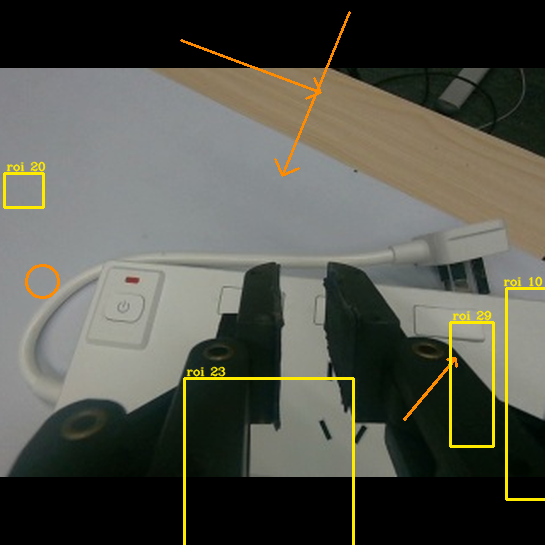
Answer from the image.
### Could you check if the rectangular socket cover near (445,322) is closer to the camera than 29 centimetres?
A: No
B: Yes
B

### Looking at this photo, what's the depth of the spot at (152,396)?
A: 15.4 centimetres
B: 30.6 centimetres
A

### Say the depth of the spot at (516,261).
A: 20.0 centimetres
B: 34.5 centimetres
A

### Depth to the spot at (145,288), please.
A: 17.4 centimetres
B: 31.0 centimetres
A

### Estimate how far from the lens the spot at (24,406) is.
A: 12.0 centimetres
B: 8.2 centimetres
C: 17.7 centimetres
C

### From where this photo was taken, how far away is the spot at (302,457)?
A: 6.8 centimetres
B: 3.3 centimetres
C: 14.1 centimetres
C

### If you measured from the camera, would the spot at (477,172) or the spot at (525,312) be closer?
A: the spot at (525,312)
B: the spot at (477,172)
A

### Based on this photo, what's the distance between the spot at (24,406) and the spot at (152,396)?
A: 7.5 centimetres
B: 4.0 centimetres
A

